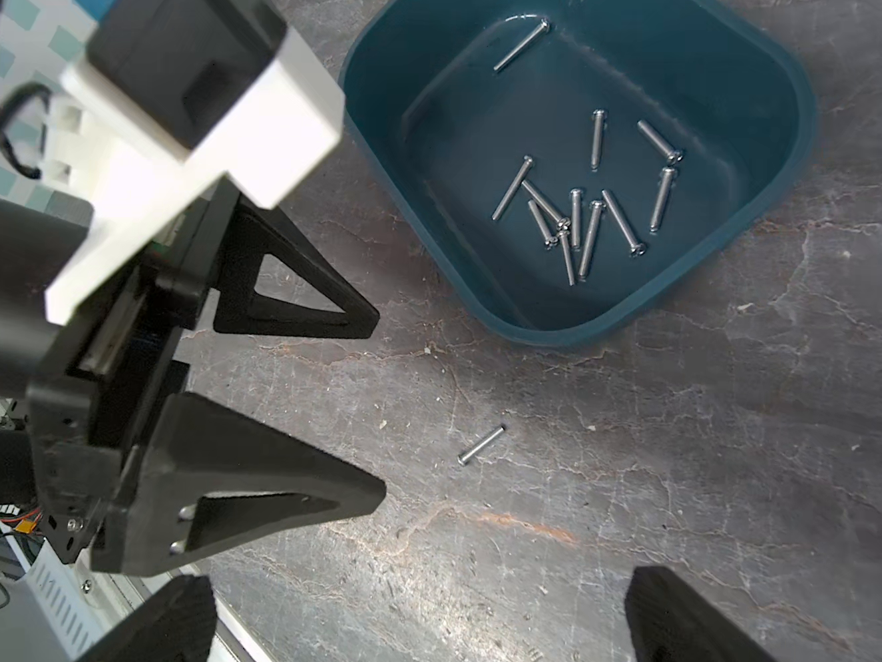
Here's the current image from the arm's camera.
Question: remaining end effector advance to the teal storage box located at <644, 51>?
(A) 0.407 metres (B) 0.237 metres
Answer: (B) 0.237 metres

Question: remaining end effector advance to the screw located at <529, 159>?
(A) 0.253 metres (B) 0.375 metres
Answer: (A) 0.253 metres

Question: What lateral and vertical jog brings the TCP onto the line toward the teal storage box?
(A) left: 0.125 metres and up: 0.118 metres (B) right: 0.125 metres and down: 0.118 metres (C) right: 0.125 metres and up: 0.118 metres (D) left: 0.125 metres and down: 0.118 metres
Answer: (C) right: 0.125 metres and up: 0.118 metres

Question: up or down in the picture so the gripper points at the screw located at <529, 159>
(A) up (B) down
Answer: (A) up

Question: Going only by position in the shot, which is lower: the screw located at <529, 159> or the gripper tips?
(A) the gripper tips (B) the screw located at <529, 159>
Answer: (A) the gripper tips

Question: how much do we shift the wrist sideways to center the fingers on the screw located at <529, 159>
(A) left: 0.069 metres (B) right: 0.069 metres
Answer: (B) right: 0.069 metres

